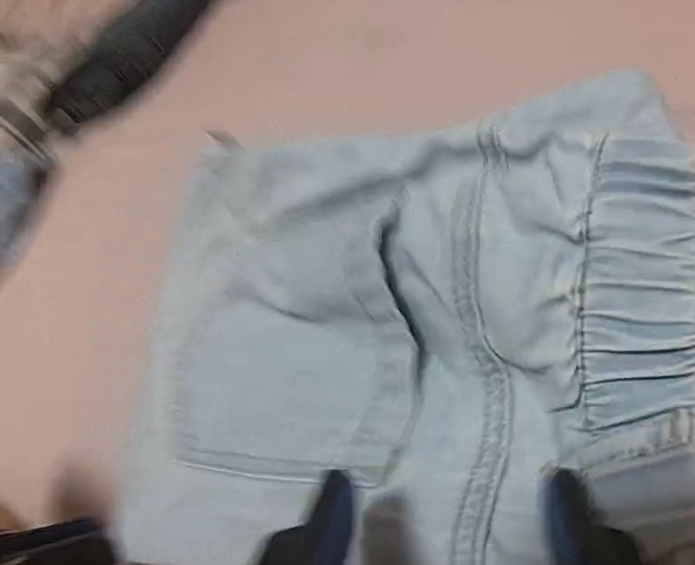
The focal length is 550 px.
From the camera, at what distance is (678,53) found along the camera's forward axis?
0.227 meters

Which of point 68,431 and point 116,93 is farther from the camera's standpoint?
point 116,93

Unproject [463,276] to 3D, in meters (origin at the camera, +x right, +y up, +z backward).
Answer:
(0.034, 0.002, -0.162)

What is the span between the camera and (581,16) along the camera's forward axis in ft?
0.934

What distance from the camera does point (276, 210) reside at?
0.786ft

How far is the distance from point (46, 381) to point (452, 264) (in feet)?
1.075

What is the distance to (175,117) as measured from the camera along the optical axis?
1.667 feet

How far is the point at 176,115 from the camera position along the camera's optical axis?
0.508 meters

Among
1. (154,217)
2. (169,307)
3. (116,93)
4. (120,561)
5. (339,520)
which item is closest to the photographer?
(339,520)

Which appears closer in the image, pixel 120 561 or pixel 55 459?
pixel 120 561

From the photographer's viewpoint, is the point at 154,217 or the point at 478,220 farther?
the point at 154,217

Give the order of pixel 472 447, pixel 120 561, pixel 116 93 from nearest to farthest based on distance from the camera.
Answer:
pixel 472 447 → pixel 120 561 → pixel 116 93

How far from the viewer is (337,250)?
0.650 feet

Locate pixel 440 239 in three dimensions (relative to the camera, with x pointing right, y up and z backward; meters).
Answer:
(0.029, 0.014, -0.173)

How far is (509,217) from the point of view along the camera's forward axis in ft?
0.524

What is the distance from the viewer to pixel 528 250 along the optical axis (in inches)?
5.89

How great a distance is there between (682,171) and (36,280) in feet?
1.766

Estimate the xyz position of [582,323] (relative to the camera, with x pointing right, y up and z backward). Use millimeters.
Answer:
(58, -9, -128)

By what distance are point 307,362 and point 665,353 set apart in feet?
0.409

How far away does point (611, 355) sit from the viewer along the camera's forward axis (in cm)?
12.1

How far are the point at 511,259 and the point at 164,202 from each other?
0.315 m

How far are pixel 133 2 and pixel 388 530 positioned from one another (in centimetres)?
78.4

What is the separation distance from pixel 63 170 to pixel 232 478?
0.616m
